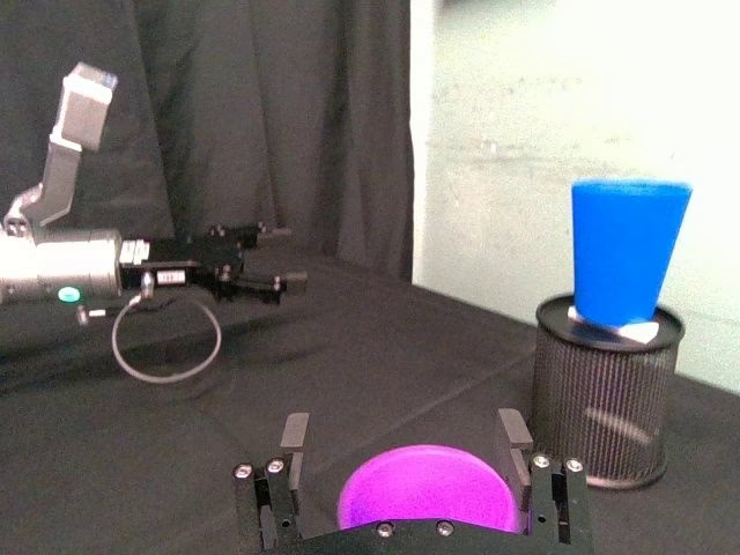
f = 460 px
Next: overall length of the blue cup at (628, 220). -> 9.2 cm
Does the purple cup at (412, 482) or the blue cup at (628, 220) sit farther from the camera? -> the blue cup
